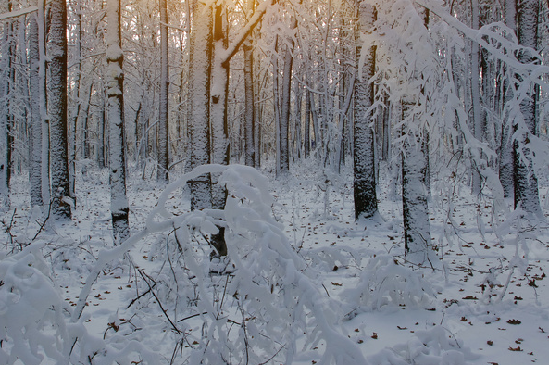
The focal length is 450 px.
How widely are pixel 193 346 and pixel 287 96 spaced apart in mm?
15844

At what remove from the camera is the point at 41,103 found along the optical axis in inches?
365

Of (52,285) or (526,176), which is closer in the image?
(52,285)

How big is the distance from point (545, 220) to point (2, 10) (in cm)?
1568

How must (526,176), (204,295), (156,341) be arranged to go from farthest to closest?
(526,176) > (156,341) > (204,295)

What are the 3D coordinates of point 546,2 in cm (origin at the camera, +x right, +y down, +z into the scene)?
(1083, -726, 1872)

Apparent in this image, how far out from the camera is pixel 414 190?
6.46 meters

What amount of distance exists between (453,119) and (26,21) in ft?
59.1

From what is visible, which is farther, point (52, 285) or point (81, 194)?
point (81, 194)

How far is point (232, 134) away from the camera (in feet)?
82.1

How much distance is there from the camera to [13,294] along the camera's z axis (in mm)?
2557

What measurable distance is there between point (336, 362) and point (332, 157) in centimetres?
2007

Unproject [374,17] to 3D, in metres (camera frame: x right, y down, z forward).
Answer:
(1.90, -3.18, 8.71)

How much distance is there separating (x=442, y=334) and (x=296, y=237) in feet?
16.8

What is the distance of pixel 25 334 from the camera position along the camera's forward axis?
2.51 m

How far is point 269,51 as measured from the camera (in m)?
7.32

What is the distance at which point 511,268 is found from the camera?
549cm

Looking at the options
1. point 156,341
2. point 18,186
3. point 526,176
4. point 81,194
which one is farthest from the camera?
point 18,186

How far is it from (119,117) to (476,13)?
13.8 metres

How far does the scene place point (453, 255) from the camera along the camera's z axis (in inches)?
311

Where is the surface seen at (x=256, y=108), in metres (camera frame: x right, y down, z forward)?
(-1.08, -4.31, 26.16)

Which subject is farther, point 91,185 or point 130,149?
point 130,149

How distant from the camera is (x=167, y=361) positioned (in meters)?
3.90
